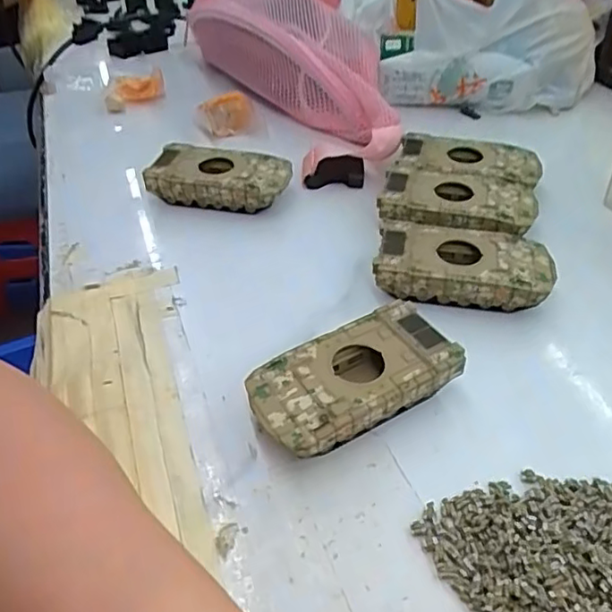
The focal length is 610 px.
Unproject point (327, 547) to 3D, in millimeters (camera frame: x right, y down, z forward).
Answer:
(8, 97, 244)

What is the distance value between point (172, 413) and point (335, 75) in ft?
1.002

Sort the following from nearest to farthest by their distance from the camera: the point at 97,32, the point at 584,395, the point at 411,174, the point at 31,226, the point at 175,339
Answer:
the point at 584,395
the point at 175,339
the point at 411,174
the point at 97,32
the point at 31,226

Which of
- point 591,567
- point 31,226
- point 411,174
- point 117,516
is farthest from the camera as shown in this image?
point 31,226

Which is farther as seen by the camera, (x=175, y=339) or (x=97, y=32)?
(x=97, y=32)

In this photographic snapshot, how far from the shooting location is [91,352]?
1.054ft

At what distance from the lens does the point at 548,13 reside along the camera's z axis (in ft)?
1.688

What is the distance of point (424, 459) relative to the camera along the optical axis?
0.271m

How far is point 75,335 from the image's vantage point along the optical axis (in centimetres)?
33.7

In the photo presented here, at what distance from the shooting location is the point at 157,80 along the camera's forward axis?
0.565m

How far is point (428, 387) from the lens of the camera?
28.0 cm

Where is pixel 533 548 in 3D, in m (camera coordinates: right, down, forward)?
(0.087, 0.093, 0.232)

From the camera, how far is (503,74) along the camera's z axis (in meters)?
0.509

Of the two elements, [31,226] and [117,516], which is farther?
[31,226]

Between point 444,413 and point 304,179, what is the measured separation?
0.217 m

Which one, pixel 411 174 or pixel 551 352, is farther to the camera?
pixel 411 174

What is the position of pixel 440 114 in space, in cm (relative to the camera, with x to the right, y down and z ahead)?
(12.0, -17.0, 53.8)

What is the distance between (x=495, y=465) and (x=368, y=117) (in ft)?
0.963

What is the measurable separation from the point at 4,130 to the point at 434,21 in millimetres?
597

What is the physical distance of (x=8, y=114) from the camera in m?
0.826

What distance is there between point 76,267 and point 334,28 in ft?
1.070

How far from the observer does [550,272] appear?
0.338 meters

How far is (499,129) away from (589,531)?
38.2 centimetres
